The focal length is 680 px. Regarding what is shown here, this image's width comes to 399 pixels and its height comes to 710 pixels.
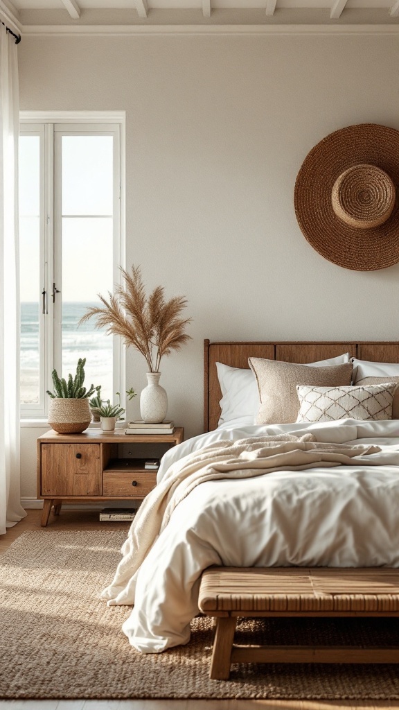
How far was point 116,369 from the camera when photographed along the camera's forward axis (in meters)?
4.49

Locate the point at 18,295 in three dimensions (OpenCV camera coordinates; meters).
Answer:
(-1.11, -0.36, 4.17)

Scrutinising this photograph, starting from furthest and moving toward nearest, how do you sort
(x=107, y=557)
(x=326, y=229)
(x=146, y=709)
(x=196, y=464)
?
1. (x=326, y=229)
2. (x=107, y=557)
3. (x=196, y=464)
4. (x=146, y=709)

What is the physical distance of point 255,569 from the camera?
2193mm

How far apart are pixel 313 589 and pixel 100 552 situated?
171 cm

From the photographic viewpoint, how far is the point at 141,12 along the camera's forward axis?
4188mm

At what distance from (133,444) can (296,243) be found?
5.45ft

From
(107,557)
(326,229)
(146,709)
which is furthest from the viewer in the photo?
(326,229)

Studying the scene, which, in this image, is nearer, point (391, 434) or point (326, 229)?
point (391, 434)

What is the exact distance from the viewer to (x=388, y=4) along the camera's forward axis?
4.16 meters

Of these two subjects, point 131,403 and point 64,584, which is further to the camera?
point 131,403

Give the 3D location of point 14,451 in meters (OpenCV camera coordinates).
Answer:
(-1.13, 0.59, 4.14)

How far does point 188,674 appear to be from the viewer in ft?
7.04

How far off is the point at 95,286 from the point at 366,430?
7.04 feet

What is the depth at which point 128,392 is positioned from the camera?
13.8ft

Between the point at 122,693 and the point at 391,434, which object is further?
the point at 391,434

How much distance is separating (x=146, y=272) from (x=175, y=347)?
560mm

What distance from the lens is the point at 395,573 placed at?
7.04ft

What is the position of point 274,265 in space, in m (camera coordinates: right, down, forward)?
(0.48, -0.57, 4.32)

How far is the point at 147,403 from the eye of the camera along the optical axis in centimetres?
402

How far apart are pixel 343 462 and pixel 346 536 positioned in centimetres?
47

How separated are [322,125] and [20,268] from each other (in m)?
2.16

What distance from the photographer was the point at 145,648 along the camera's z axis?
2.28m
